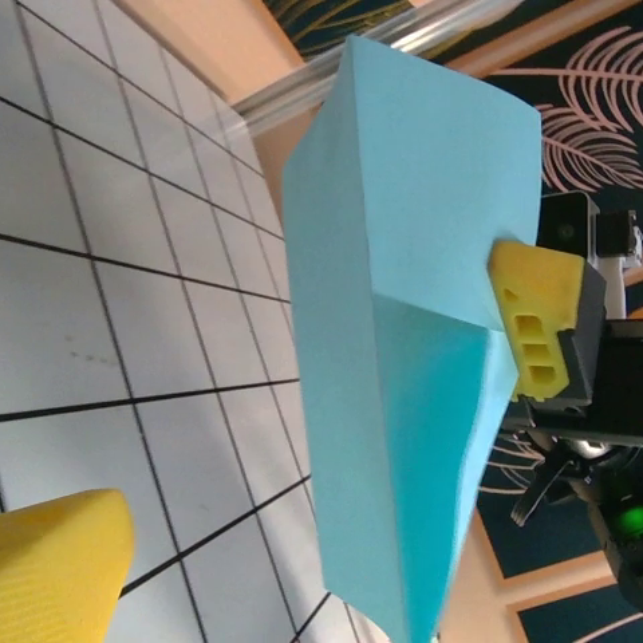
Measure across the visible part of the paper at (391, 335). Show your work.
Real span ≈ 19.1 cm
Edges: (355, 607), (429, 63)
Span in the image = √((429 − 355)² + (607 − 63)²) = 549 px
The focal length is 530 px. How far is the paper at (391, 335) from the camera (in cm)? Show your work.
Distance from the camera = focal length × real span / span in the image = 530 × 19.1 / 549 = 18.4 cm
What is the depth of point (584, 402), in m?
0.206
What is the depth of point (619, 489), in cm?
28.9
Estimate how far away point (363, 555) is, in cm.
17.5
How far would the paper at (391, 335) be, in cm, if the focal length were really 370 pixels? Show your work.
Distance from the camera = focal length × real span / span in the image = 370 × 19.1 / 549 = 12.9 cm
